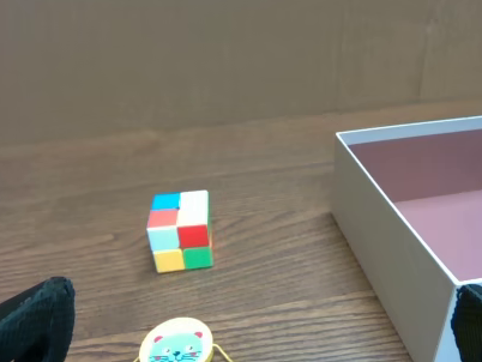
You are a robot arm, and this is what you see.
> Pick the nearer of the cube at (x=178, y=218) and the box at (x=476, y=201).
the cube
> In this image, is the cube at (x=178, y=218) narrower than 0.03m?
no
